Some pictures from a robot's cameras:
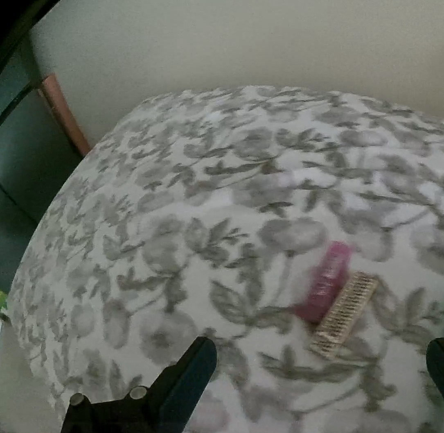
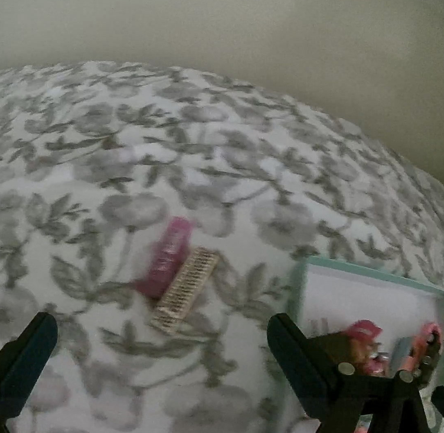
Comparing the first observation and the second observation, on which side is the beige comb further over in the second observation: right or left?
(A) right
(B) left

B

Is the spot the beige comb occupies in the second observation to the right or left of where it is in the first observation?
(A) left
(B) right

A

